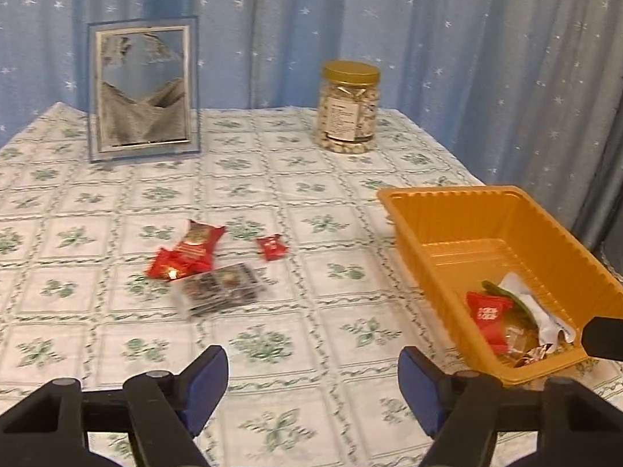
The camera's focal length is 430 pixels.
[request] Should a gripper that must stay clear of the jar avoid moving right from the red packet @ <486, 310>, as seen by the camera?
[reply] no
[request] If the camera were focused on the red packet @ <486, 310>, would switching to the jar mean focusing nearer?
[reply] no
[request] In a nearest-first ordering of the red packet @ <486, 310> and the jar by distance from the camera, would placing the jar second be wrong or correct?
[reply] correct
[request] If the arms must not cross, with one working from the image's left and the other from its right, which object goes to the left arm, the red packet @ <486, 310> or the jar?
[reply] the jar
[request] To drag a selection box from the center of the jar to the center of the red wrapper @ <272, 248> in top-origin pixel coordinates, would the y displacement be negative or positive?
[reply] positive
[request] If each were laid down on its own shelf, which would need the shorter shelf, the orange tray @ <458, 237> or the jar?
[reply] the jar
